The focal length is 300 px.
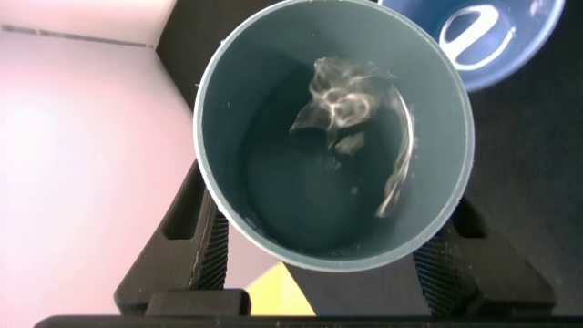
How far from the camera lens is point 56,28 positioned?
367mm

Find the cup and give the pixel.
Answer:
(332, 246)

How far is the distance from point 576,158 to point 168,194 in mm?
382

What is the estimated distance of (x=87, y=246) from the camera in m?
0.28

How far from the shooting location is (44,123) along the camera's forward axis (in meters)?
0.31

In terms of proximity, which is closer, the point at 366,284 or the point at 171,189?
the point at 366,284

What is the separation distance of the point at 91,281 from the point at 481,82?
0.34 metres

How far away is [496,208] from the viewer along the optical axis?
0.23 m

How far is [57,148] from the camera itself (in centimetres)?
30.7

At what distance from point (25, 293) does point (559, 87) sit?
432mm

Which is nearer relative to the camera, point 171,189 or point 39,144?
point 39,144

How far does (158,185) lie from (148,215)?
0.04 m

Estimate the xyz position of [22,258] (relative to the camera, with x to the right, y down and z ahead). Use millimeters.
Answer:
(-222, 80, 246)

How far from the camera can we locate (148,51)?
0.46 metres

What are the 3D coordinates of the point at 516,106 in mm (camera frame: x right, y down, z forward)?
(171, -42, 216)

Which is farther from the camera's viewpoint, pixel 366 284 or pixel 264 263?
pixel 264 263

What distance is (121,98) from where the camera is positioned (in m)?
0.39

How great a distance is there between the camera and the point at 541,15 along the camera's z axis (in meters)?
0.13
